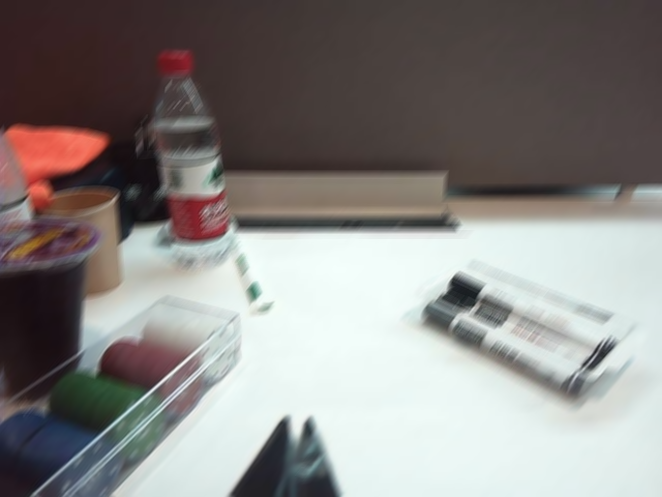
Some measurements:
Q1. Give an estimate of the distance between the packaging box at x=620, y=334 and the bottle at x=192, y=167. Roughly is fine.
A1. ~42 centimetres.

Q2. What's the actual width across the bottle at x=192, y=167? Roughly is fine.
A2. ~6 centimetres.

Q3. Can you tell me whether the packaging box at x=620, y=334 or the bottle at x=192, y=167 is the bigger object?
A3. The bottle.

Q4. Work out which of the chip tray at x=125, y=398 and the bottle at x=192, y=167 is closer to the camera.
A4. The chip tray.

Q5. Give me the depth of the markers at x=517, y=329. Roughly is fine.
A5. ~40 centimetres.

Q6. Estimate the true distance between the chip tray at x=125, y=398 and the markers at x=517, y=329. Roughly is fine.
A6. ~30 centimetres.

